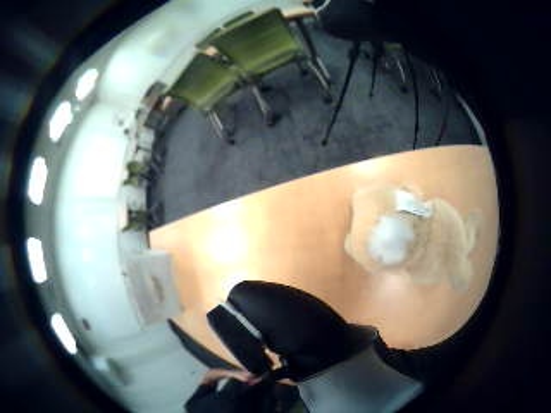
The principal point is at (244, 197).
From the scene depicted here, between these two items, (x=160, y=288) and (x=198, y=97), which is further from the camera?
(x=198, y=97)

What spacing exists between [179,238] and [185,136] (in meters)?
2.058

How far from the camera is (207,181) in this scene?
144.1 cm

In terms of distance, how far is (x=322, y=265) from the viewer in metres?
0.165

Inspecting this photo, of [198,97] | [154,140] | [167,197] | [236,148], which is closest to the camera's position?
[198,97]

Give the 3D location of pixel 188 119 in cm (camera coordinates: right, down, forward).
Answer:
(-96.6, -134.7, 198.3)

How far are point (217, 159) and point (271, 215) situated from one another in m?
1.295

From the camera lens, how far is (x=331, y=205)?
0.173m

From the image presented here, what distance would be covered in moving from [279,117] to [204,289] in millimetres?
1237

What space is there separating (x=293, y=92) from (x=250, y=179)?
0.898 metres

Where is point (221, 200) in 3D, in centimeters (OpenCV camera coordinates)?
(-22.7, 2.8, 128.3)

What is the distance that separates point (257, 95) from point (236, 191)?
835mm

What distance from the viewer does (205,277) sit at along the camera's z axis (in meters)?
0.309

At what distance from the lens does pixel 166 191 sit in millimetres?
2054

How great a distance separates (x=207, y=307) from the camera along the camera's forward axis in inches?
11.80

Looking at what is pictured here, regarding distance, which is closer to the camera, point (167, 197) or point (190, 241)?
point (190, 241)

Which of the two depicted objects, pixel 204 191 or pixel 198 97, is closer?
pixel 198 97

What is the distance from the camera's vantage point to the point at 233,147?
4.209 ft

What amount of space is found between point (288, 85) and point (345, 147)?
32.24 inches

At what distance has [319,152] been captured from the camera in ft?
2.643

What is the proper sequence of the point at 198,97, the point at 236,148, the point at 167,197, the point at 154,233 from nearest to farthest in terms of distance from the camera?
the point at 154,233, the point at 198,97, the point at 236,148, the point at 167,197

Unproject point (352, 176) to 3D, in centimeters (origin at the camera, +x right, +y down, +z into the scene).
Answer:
(15.5, -3.1, 15.9)

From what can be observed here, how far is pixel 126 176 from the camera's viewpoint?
90.06 inches
